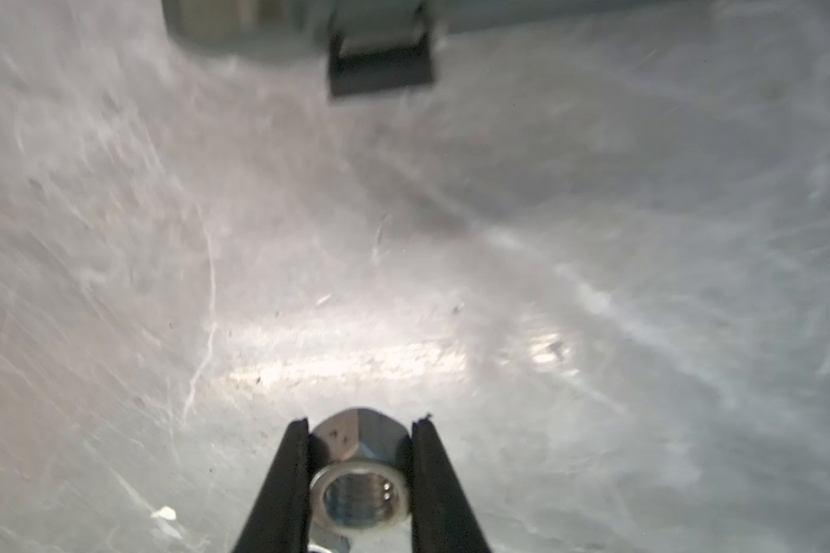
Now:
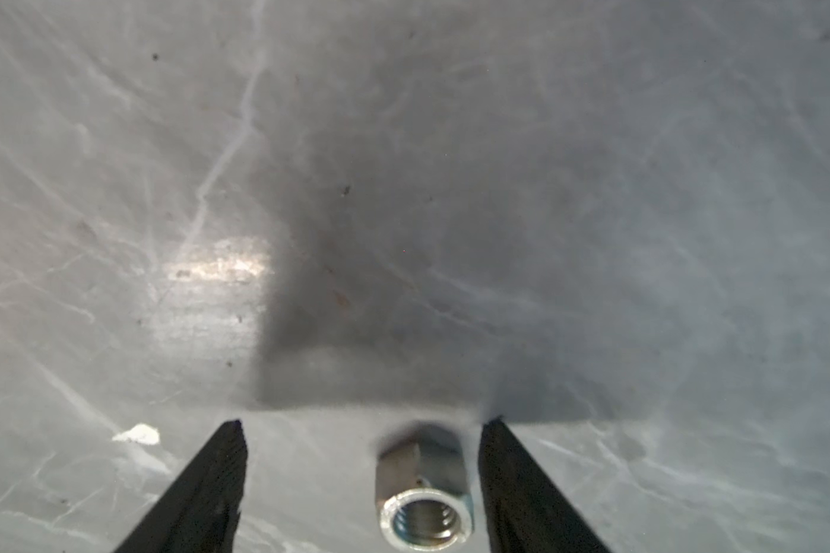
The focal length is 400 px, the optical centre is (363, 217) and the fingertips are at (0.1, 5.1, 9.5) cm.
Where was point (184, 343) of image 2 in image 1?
[187, 459]
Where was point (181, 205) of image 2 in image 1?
[183, 388]
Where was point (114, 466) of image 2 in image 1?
[152, 534]
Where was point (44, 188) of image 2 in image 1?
[121, 382]
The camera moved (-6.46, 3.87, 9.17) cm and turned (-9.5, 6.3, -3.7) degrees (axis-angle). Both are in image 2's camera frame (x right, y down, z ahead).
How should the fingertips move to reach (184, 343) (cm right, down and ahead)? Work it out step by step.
Match in image 1: (187, 459)
Lens distortion: small
With the camera's turn undone = (187, 459) rotated by (9.5, -6.3, 3.7) degrees = (135, 374)
Disparity in x = 135 - 184 = -49 px
Pixels from centre = 135 - 363 = -228 px
Depth = (focal length * move right - pixels from centre * move ahead) / disparity = (400 * (-6.46) - (-228) * 9.17) / (-49) = (-2584 - (-2090.76)) / (-49) = -493.24 / (-49) = 10.1 cm
Right of the camera ≈ -4.5 cm
Down from the camera ≈ 3.0 cm
From the fingertips = (right, down, depth) - fingertips = (-4.5, 3.0, 10.1) - (0.1, 5.1, 9.5) = (-4.6, -2.1, 0.6) cm
Between the fingers? maybe
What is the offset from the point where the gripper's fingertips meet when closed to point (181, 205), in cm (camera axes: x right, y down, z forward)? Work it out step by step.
Match in image 1: (183, 388)
Lens distortion: small, but non-square pixels can throw off triangulation
Depth by eye ≈ 8.8 cm
Right of the camera = (x - centre x) * depth / focal length = (181 - 363) * 8.8 / 400 = -4.0 cm
Down from the camera = (y - centre y) * depth / focal length = (205 - 217) * 8.8 / 400 = -0.3 cm
From the fingertips = (right, down, depth) - fingertips = (-4.0, -0.3, 8.8) - (0.1, 5.1, 9.5) = (-4.1, -5.4, -0.7) cm
Between the fingers? no
